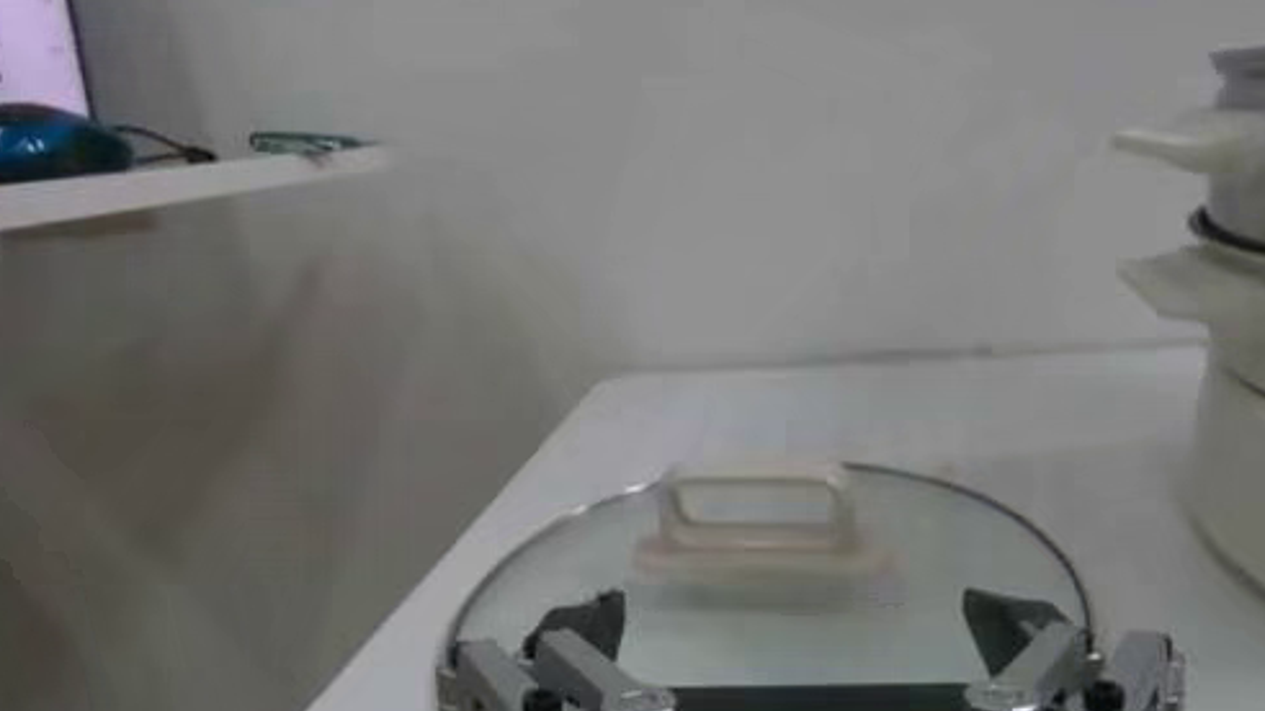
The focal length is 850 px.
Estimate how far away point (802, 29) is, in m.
0.636
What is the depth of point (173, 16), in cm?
68.7
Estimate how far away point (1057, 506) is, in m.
0.456
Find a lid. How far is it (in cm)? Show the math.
Location: (735, 586)
Opposite edges: (484, 580), (1072, 570)
Size in pixels = √((1072 − 484)² + (580 − 570)²) = 588 px
Physical size ≈ 28.7 cm
Depth = focal length × physical size / size in pixels = 850 × 28.7 / 588 = 41.5 cm
